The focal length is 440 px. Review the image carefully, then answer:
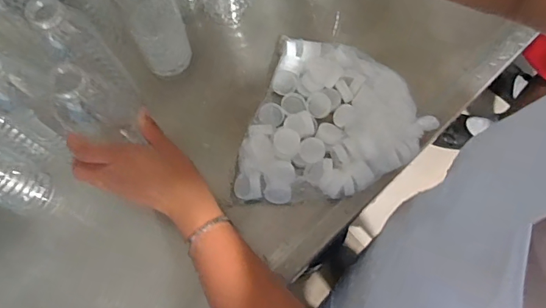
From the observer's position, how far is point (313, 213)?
55.3 cm

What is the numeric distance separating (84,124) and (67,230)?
0.685ft

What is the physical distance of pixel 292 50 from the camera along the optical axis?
572mm

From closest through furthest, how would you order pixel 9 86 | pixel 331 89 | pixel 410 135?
pixel 9 86 → pixel 410 135 → pixel 331 89

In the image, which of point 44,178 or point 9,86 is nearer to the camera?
point 9,86

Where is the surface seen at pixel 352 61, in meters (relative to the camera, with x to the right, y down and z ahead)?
(0.101, -0.118, 0.561)

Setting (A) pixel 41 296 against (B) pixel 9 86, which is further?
(A) pixel 41 296

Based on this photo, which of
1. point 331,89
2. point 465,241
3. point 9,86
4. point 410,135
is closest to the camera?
point 465,241

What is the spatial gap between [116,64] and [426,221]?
0.363 meters

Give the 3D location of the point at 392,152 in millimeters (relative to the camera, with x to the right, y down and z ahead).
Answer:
(137, -2, 506)

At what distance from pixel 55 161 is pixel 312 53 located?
13.93 inches

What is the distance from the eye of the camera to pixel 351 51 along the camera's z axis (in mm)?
570

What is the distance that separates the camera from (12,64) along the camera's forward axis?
40.4cm

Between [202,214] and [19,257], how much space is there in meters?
0.273

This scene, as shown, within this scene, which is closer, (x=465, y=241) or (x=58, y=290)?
(x=465, y=241)

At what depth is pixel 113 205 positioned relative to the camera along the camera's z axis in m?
0.552

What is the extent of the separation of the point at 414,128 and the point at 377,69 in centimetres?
9.9

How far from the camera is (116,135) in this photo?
1.563 ft

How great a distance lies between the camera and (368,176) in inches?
20.23

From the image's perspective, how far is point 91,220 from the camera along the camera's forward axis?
54.8cm

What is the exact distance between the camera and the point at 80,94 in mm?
371

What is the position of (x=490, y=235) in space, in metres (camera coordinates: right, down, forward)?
(0.122, 0.046, 0.246)

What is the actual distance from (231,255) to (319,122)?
0.232 meters
